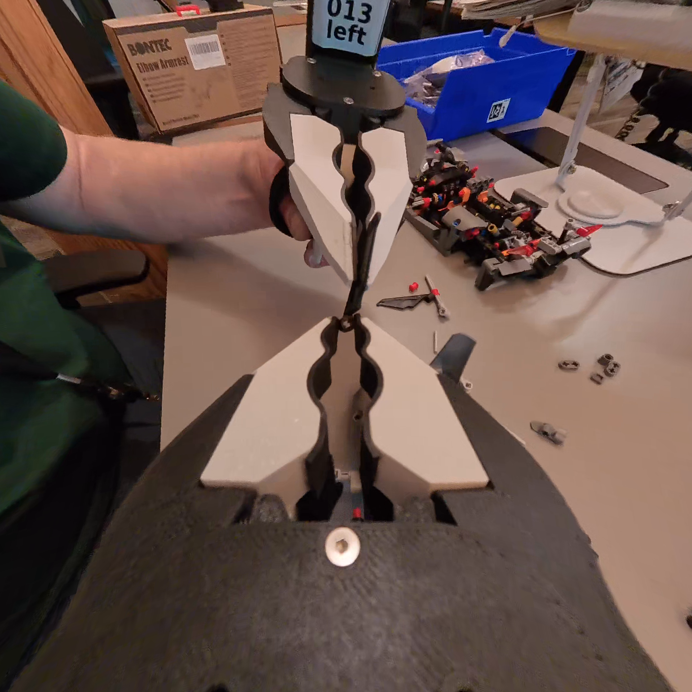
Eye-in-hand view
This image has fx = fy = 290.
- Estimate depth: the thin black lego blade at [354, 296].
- 12.6 cm
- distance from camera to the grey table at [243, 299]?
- 31.4 cm
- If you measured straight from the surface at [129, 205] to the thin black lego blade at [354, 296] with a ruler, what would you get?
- 31.5 cm
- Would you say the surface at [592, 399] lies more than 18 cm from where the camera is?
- yes
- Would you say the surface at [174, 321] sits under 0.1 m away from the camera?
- no
